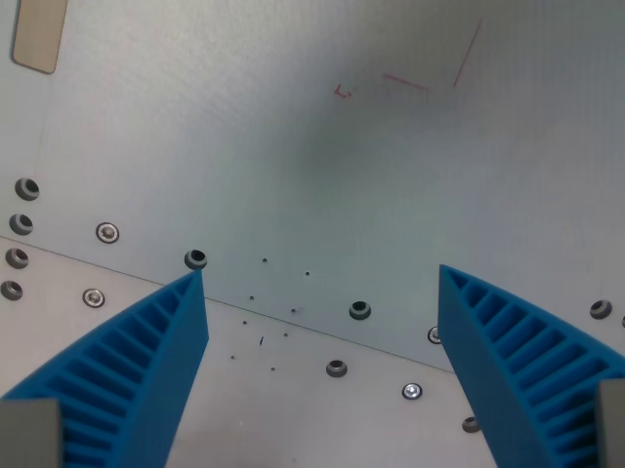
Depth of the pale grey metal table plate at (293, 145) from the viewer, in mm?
433
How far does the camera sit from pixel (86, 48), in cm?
40.7
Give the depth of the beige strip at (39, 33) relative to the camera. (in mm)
404
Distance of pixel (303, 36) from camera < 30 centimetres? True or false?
false
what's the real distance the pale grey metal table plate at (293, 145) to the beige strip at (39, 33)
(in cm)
18.6
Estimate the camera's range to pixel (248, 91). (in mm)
418
